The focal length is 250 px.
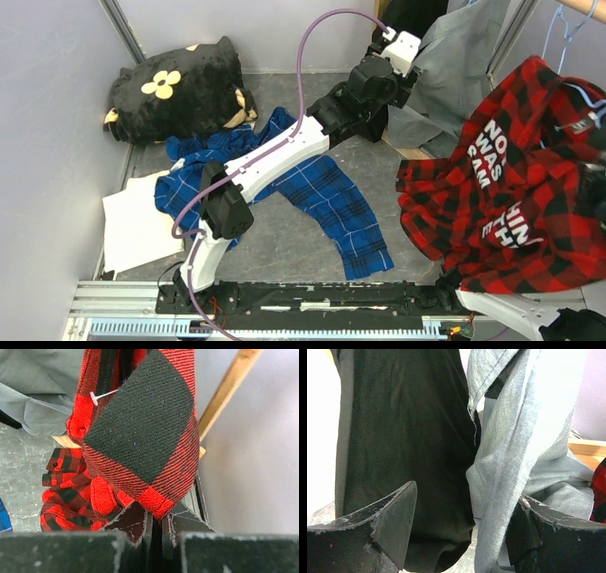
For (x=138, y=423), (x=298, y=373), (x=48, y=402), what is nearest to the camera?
(x=138, y=423)

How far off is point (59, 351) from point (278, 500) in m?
0.444

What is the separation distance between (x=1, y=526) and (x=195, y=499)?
0.483 metres

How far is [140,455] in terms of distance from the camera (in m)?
0.080

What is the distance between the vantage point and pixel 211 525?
2.154 ft

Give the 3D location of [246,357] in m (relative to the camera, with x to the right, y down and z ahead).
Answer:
(0.098, -0.105, 0.243)

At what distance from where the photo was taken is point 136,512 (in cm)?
9.5

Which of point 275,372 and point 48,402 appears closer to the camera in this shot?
point 275,372

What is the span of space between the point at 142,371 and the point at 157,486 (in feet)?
0.123

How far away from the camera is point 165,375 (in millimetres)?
79

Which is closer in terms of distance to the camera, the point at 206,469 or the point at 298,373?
the point at 298,373

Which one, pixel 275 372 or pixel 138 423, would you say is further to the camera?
pixel 275 372

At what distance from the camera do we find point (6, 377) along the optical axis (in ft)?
1.379

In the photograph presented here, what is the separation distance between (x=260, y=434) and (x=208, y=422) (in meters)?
0.133

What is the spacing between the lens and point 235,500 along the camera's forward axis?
0.527 m

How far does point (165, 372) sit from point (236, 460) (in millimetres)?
474

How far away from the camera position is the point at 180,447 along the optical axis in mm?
83

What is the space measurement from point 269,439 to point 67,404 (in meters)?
0.417

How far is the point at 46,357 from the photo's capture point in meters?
0.426

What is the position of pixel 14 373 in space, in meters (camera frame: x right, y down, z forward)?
(-0.228, -0.148, 0.424)

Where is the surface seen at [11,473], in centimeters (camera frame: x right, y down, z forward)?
(-33.2, 3.0, 60.5)

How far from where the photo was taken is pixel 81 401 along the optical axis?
0.187 metres

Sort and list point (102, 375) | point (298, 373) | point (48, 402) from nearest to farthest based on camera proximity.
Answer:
1. point (102, 375)
2. point (298, 373)
3. point (48, 402)
